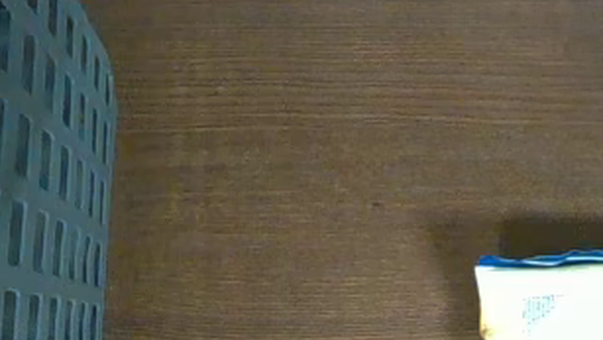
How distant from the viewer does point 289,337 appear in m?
0.41

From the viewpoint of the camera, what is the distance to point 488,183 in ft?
1.39

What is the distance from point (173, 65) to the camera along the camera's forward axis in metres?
0.47

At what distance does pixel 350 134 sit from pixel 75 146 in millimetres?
176

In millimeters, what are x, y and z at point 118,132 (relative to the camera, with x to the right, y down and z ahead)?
(-125, -25, 459)

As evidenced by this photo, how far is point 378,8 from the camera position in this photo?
466 millimetres

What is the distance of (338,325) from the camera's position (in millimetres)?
409

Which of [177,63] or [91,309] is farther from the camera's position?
[177,63]

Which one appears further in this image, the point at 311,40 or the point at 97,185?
the point at 311,40

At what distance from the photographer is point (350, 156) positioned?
0.44m

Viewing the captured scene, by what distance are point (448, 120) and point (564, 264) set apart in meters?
0.13

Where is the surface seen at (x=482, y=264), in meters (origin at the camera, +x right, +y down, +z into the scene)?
(0.110, 0.057, 0.376)

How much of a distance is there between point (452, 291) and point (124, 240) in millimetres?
222

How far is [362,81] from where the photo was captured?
1.483ft

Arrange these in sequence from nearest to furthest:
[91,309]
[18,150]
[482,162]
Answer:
[18,150], [91,309], [482,162]

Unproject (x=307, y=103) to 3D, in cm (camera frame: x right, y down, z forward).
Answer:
(0.5, -4.5, 45.2)

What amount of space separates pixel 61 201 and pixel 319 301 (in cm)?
16.8

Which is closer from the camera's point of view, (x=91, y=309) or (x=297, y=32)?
(x=91, y=309)

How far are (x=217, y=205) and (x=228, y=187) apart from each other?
0.01 meters

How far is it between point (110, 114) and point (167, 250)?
0.10 metres

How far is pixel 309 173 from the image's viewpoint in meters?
0.44

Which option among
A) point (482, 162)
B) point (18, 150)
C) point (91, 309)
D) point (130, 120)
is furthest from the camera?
point (130, 120)

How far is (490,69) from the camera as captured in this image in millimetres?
446
